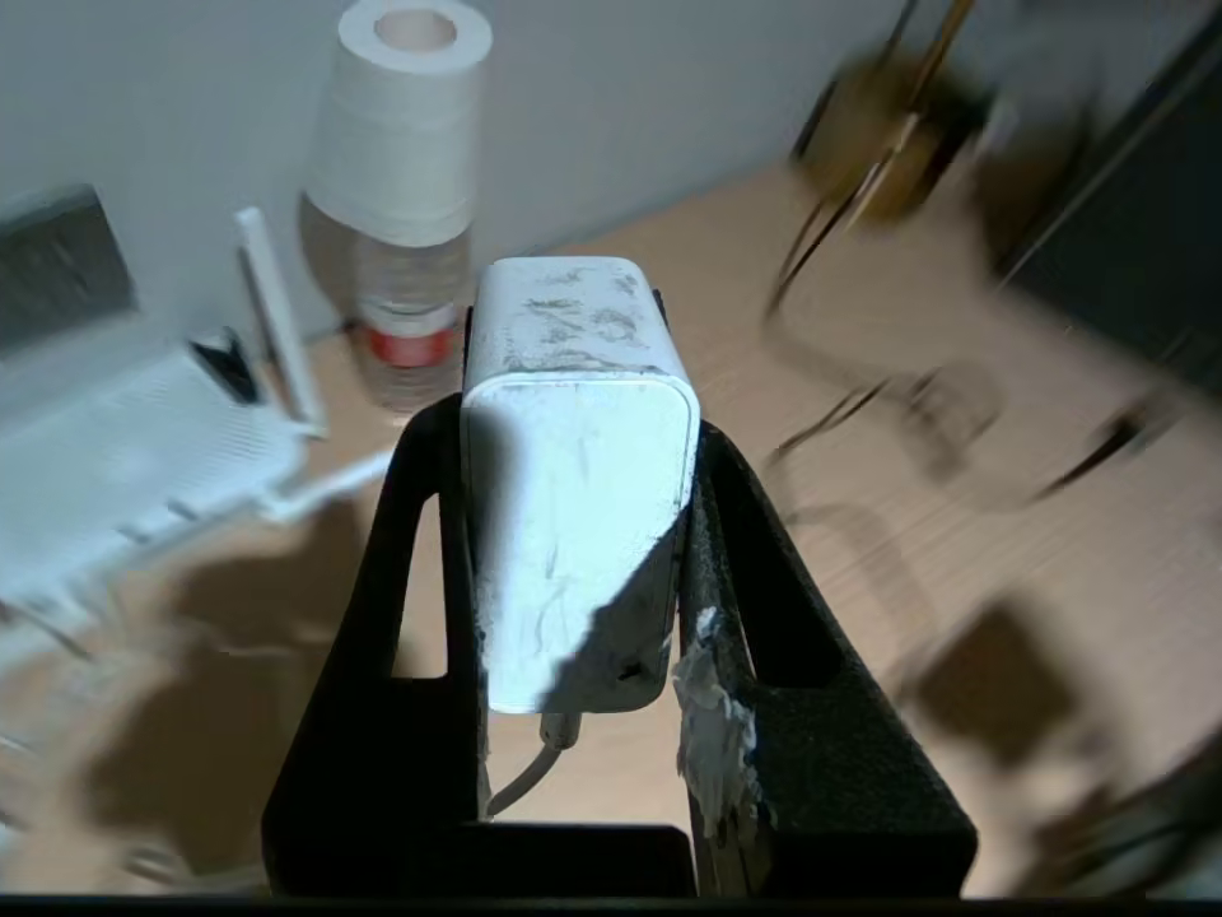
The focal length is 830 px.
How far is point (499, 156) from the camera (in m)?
0.612
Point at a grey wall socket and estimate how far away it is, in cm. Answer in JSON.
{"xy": [29, 269], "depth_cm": 46.6}
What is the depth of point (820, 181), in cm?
80.4
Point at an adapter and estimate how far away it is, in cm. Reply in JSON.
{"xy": [577, 508], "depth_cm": 10.9}
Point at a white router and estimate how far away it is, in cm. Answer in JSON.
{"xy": [113, 465], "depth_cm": 54.4}
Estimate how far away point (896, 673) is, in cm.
58.2
